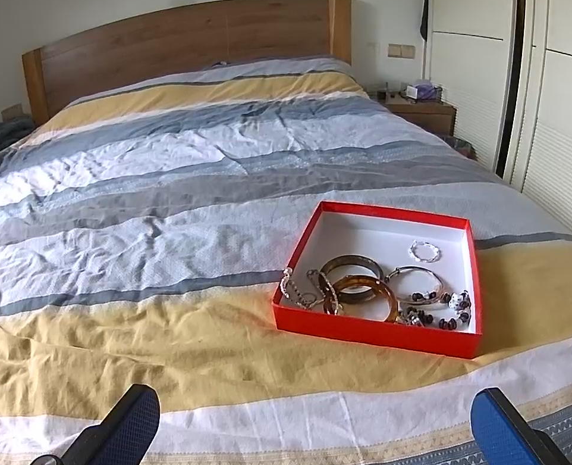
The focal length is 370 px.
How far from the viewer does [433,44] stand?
183.2cm

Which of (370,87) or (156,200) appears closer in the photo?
(156,200)

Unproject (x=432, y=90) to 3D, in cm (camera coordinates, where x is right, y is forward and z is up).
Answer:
(78.8, 181.9, 81.1)

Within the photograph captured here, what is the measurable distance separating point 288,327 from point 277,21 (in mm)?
1833

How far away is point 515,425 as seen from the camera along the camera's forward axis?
0.234 ft

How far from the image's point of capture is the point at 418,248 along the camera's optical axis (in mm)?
454

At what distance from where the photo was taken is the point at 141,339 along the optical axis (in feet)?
1.16

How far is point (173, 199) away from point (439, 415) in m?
0.54

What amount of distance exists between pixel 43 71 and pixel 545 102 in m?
2.45

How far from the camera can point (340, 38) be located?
1.79 meters

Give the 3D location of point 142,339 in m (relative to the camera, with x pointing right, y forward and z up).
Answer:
(-0.154, 0.355, -0.108)

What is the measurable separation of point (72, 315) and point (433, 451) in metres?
0.41

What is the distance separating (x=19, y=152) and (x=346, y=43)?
5.533 ft

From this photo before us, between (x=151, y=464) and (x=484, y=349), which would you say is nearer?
(x=151, y=464)

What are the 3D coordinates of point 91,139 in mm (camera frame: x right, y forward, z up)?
(-705, 1168, 354)

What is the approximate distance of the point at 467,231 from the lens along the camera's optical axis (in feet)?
1.42

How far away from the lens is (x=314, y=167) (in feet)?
2.31

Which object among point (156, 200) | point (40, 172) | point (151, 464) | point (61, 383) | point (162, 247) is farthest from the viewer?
point (40, 172)

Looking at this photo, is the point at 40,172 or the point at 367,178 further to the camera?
the point at 40,172

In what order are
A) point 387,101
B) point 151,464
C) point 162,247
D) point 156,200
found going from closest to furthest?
point 151,464, point 162,247, point 156,200, point 387,101

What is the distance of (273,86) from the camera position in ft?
4.95

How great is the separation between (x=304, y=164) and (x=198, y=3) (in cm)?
150.3

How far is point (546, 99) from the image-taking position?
42.87 inches
